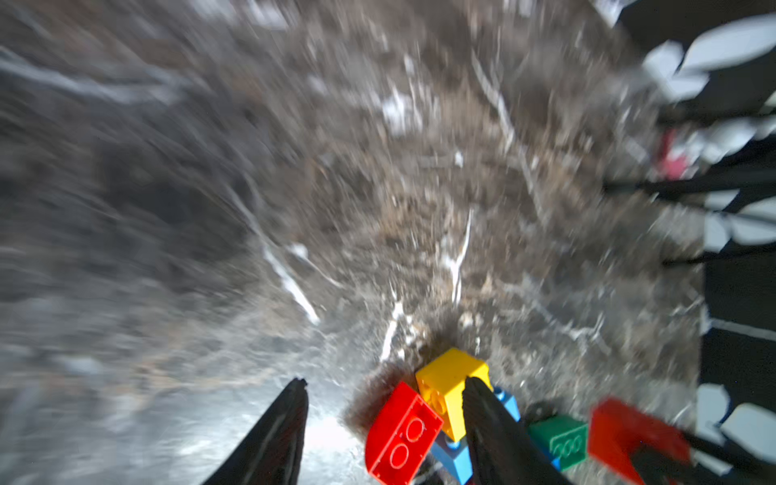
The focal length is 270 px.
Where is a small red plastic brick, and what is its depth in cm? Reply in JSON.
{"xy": [408, 425], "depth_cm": 16.7}
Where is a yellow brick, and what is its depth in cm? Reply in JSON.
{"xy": [440, 378], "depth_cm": 18.5}
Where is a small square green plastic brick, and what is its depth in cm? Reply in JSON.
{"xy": [561, 433], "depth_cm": 24.7}
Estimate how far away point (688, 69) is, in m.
0.426
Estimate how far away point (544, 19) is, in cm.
27.9
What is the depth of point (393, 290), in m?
0.189
